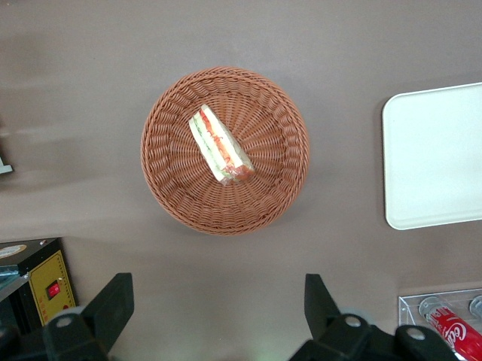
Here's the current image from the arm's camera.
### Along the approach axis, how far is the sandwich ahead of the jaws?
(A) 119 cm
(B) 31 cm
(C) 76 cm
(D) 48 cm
(B)

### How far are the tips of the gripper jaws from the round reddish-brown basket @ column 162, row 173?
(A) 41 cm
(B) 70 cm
(A)

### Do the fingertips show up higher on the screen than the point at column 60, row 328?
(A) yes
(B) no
(A)

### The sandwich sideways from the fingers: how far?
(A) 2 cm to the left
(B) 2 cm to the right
(A)

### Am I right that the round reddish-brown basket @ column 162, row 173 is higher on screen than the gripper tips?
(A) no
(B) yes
(B)

